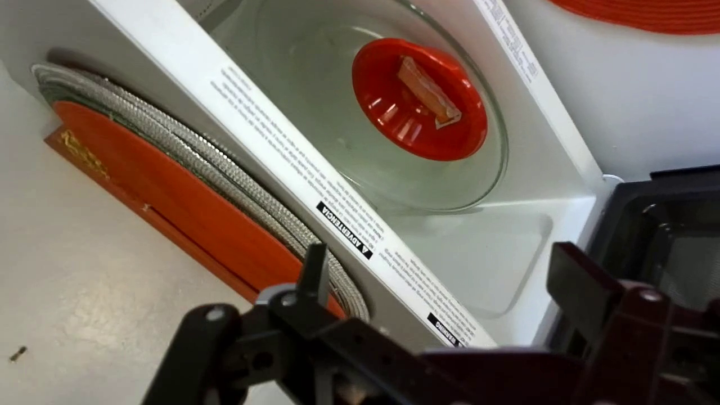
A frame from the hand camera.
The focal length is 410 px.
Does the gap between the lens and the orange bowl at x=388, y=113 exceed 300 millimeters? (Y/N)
Y.
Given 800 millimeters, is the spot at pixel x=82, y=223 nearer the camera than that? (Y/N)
Y.
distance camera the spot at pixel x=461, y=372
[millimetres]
89
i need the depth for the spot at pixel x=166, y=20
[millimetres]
221
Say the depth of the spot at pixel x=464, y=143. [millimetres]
411
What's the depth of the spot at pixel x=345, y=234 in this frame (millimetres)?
277
